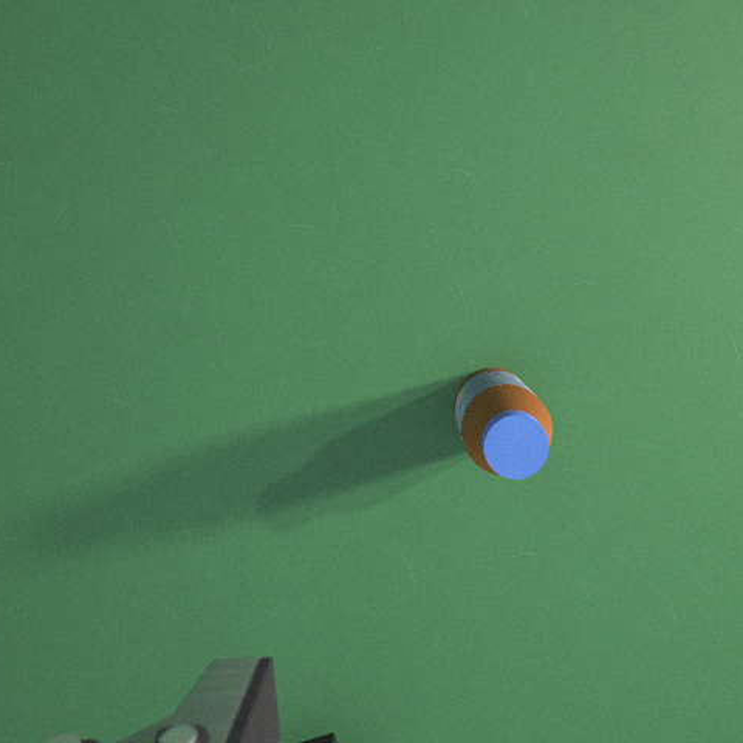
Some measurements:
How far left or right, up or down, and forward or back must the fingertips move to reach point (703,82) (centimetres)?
14.2 cm to the right, 15.2 cm up and 37.1 cm forward.

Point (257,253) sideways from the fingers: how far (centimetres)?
11.4 cm to the left.

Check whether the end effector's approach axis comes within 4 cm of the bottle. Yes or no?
Yes.

